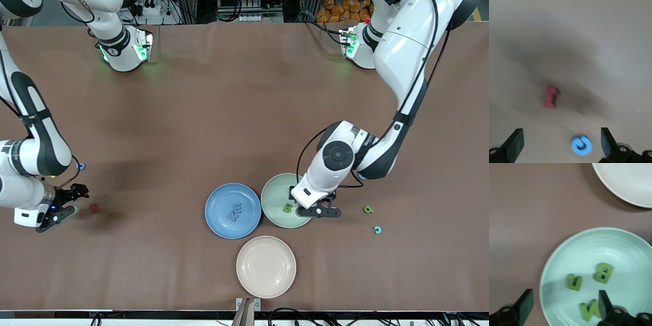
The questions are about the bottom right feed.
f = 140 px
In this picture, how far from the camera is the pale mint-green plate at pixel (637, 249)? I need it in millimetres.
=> I'd say 213 mm.
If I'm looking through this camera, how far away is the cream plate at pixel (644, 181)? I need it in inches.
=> That's 8.7 in.
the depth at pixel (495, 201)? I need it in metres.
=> I'd say 0.230 m.
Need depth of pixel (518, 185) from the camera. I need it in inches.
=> 9.0 in from the camera.
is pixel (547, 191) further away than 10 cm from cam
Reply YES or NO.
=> YES
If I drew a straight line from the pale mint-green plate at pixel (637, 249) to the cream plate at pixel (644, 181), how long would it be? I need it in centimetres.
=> ~11.2 cm
